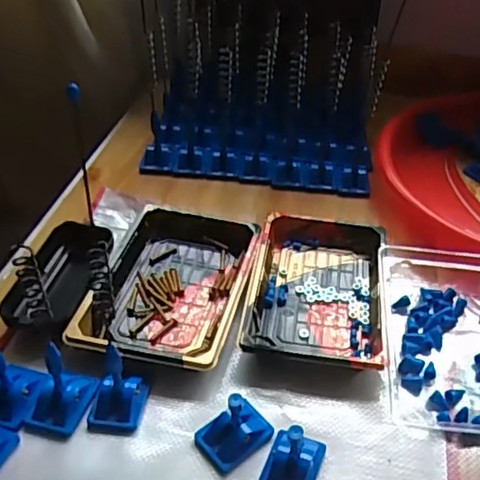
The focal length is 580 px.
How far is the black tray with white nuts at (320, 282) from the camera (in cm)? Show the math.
Endpoints: (310, 217), (310, 361)
True span ~ 11.9 cm
Apparent span = 361 - 217 = 144 px
Depth = focal length * true span / apparent span = 580 * 11.9 / 144 = 47.9 cm
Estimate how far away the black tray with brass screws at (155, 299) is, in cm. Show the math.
Endpoints: (82, 299), (230, 328)
True span ~ 12.4 cm
Apparent span = sqrt((230 - 82)**2 + (328 - 299)**2) = 151 px
Depth = focal length * true span / apparent span = 580 * 12.4 / 151 = 47.6 cm
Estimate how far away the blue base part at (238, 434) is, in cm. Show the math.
Endpoints: (207, 459), (257, 410)
True span ~ 4.5 cm
Apparent span = sqrt((257 - 207)**2 + (459 - 410)**2) = 70 px
Depth = focal length * true span / apparent span = 580 * 4.5 / 70 = 37.3 cm
